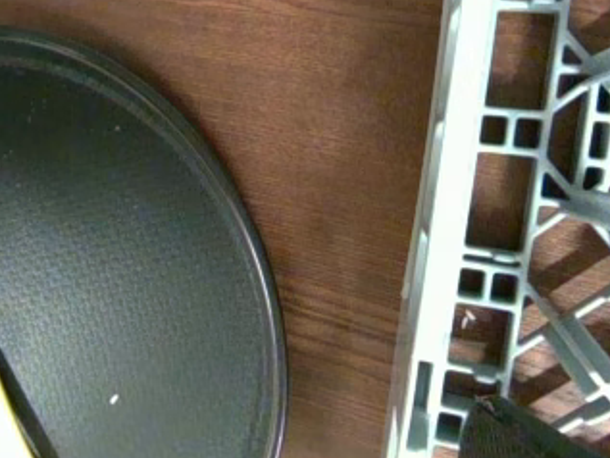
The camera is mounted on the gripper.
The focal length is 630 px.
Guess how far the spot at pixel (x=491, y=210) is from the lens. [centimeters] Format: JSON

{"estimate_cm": 29.2}

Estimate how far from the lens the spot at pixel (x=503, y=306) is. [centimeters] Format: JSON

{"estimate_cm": 28.7}

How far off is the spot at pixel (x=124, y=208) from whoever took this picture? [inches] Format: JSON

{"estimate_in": 13.1}

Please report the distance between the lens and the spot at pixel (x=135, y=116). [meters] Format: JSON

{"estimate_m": 0.323}

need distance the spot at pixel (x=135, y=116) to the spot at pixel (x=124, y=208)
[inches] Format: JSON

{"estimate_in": 2.0}

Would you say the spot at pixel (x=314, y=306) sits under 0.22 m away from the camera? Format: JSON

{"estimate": false}

